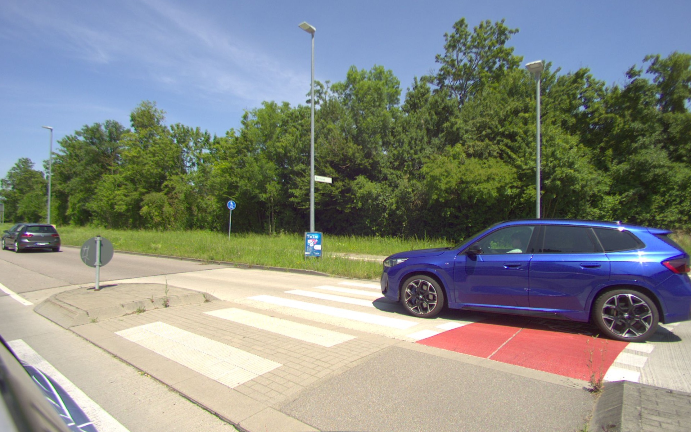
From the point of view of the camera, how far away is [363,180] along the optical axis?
22.1 metres

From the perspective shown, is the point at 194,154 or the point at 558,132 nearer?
the point at 558,132

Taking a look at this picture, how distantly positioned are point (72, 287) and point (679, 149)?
88.8 ft

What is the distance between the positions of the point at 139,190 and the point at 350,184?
31.0 metres

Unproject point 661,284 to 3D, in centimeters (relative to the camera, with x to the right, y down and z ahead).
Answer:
(405, 85, 452)

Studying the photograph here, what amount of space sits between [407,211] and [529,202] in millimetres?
6404

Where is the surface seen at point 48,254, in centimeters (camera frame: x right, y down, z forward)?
(-1430, 190, 1760)

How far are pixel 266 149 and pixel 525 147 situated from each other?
22211mm

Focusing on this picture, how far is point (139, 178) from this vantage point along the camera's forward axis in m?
42.9

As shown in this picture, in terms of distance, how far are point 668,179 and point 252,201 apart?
26315 mm

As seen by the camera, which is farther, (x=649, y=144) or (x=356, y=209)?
(x=356, y=209)

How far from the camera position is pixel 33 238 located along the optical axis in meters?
16.8

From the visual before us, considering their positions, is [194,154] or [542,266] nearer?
[542,266]

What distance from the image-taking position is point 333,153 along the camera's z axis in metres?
22.9

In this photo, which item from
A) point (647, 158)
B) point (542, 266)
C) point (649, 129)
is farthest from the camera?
point (649, 129)

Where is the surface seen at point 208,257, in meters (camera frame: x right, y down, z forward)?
(-5.65, 1.77, 15.37)

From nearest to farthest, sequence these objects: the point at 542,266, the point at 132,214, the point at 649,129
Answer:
1. the point at 542,266
2. the point at 649,129
3. the point at 132,214

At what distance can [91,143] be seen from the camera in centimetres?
5585

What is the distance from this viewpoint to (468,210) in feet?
63.7

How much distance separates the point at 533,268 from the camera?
5105mm

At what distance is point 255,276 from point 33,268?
7870 mm

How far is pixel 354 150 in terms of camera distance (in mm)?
21099

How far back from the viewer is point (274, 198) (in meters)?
28.1
